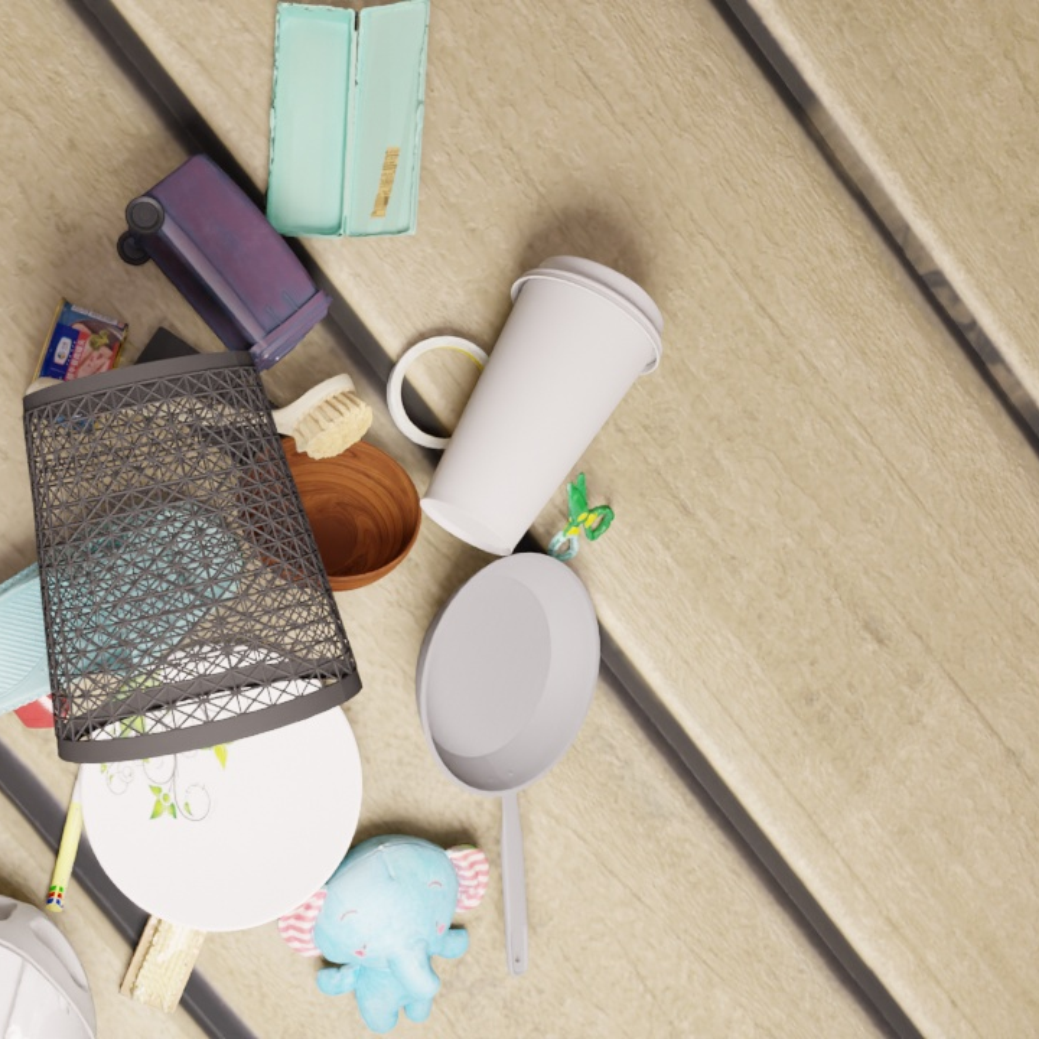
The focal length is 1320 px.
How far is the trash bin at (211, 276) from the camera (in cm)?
104.7
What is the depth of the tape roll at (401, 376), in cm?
111.0
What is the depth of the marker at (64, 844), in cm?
109.6
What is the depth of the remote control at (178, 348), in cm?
109.0
